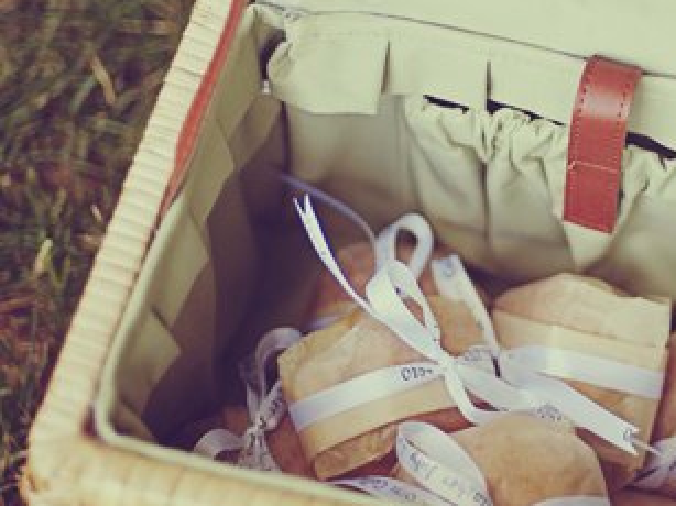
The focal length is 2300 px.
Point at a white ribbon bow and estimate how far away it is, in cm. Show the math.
Pixel: (476, 366)
Edges: (300, 221), (635, 432)
Apparent size = sqrt((635 - 300)^2 + (432 - 221)^2) = 396 px
Real size: about 14.0 cm
Distance from the camera = focal length * real size / apparent size = 2300 * 14.0 / 396 = 81.3 cm
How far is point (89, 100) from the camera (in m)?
0.998
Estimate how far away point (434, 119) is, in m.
0.842
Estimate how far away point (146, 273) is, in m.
0.728
